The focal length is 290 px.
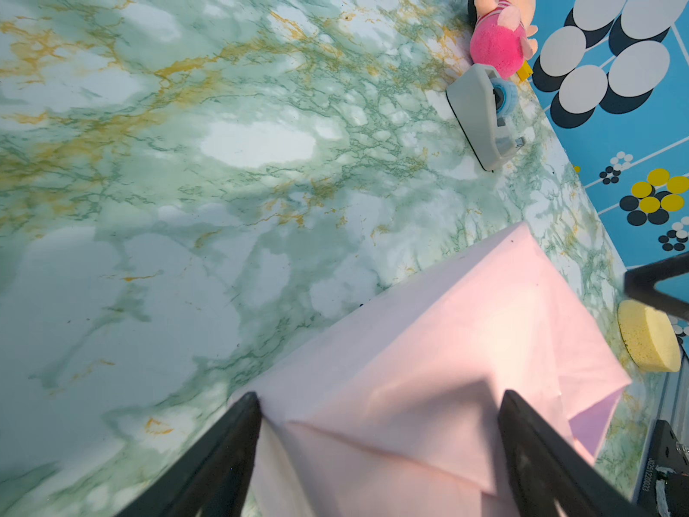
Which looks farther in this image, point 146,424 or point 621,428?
point 621,428

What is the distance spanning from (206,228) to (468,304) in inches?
6.41

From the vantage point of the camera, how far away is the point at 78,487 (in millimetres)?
145

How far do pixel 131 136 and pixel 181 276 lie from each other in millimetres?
86

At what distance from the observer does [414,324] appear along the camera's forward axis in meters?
0.090

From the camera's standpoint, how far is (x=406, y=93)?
1.046ft

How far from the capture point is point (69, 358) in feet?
0.502

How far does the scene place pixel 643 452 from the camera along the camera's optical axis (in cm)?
33.7

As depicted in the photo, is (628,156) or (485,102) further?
(628,156)

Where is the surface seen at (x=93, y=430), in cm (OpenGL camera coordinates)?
(-11.2, -7.2, -15.0)

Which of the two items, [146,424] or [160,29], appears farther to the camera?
[160,29]

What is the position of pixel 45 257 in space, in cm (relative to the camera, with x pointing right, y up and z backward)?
(-14.3, 0.1, -15.9)

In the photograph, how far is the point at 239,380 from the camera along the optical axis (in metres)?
0.178

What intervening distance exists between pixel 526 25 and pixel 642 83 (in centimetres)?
22.7

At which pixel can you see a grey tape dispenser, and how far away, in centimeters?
(485,116), 32.4 centimeters

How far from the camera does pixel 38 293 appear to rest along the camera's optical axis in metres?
0.154

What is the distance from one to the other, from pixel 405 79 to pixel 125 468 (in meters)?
0.377

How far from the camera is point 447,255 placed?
27.8 centimetres
